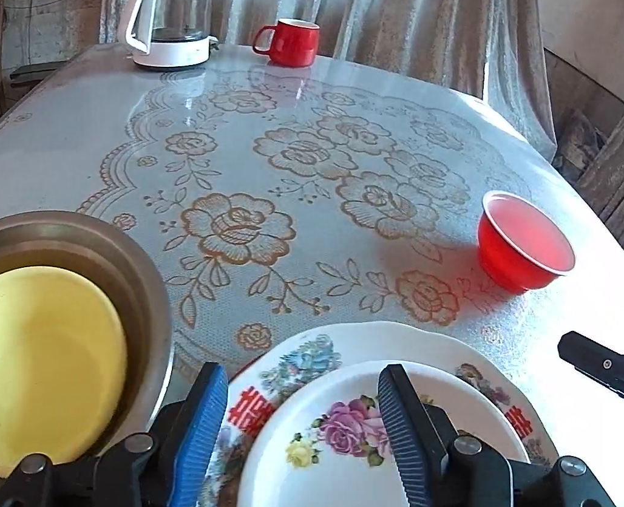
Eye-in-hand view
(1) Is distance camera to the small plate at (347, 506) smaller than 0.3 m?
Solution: yes
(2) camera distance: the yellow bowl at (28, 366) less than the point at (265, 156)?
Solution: yes
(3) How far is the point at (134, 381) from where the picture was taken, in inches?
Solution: The point at (134, 381) sits about 5.9 in away.
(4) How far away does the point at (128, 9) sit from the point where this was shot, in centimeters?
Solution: Close to 41.8 cm.
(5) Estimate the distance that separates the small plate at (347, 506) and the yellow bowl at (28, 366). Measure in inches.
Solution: About 7.4 in.
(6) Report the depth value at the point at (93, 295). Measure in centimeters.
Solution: 16.9 cm, roughly.
